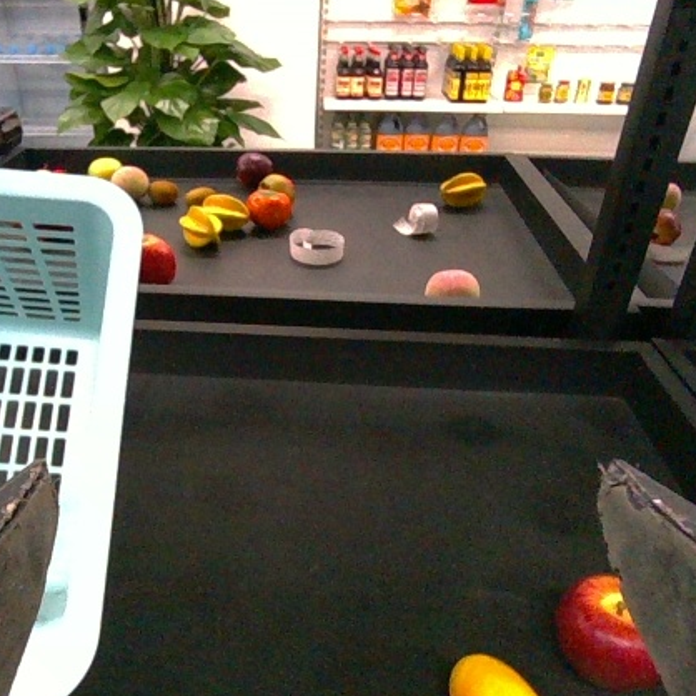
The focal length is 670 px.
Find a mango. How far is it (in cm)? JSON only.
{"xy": [495, 691], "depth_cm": 46.2}
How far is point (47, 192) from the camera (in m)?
0.38
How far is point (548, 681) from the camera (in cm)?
50.8
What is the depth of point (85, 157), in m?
1.62
